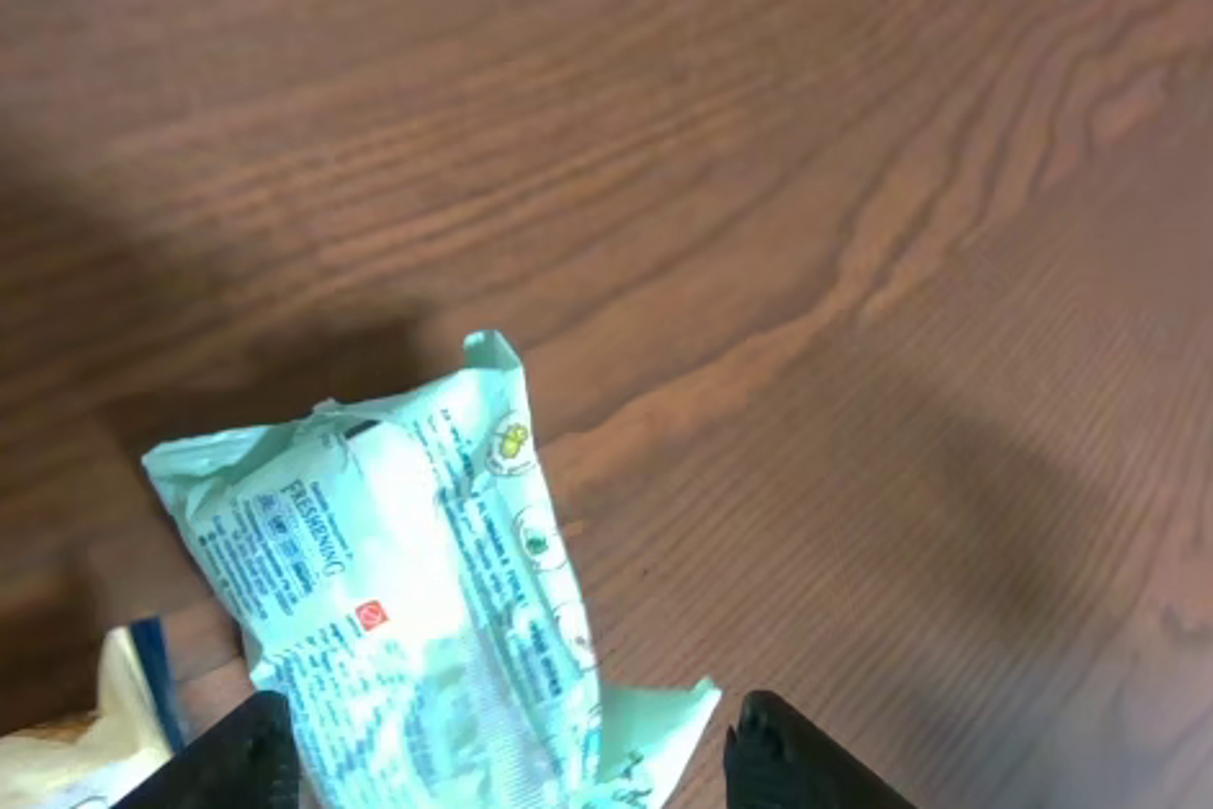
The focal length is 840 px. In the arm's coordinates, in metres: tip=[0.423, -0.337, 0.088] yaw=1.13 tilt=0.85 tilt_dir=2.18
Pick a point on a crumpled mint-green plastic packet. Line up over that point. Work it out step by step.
Crumpled mint-green plastic packet: at (421, 611)
Where the gripper would land: (322, 709)
Error right in the image ~ 0.015 m
Error up in the image ~ 0.017 m
Image right, in the arm's axes = (cos(yaw), sin(yaw)) = (cos(1.13), sin(1.13)) = (0.427, 0.904)
Image up, in the arm's axes = (-sin(yaw), cos(yaw)) = (-0.904, 0.427)
Move = error right * image right + error up * image up = 0.015 * (0.427, 0.904) + 0.017 * (-0.904, 0.427) = (-0.009, 0.021) m
Target = tip + move = (0.423, -0.337) + (-0.009, 0.021) = (0.414, -0.316) m
Distance to move = sqrt((-0.009)**2 + 0.021**2) = 0.023 m
Lined up already (within 0.02 m)? 0.023 >= 0.02, so no
